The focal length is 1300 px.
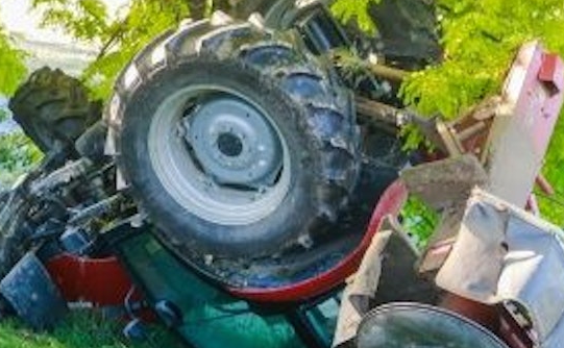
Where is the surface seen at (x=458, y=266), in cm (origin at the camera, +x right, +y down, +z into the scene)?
(66, 35, 486)

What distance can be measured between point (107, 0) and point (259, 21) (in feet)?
11.7

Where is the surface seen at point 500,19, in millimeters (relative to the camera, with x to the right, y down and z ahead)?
(1143, -808, 6793)

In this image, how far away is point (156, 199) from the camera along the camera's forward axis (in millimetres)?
6151

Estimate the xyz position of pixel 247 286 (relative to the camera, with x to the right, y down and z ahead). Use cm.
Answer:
(-16, 53, 612)

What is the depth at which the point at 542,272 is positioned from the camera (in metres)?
4.76

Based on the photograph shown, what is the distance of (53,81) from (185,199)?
7.49ft

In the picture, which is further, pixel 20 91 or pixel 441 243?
pixel 20 91

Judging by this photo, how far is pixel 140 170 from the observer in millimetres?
6134

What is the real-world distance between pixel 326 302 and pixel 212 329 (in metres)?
0.77

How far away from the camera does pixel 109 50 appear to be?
29.7ft

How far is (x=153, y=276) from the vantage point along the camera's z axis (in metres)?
6.68

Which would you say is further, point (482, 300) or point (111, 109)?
point (111, 109)

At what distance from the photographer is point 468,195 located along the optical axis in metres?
5.30

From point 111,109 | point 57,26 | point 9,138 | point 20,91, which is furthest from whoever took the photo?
point 9,138

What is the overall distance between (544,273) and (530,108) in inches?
48.4

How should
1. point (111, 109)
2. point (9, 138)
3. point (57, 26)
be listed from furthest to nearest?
point (9, 138), point (57, 26), point (111, 109)

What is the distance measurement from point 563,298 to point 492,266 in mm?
283

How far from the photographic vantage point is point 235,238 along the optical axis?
6.04m

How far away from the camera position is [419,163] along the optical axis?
21.0 feet

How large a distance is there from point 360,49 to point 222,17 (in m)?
1.29

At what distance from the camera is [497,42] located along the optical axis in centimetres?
687
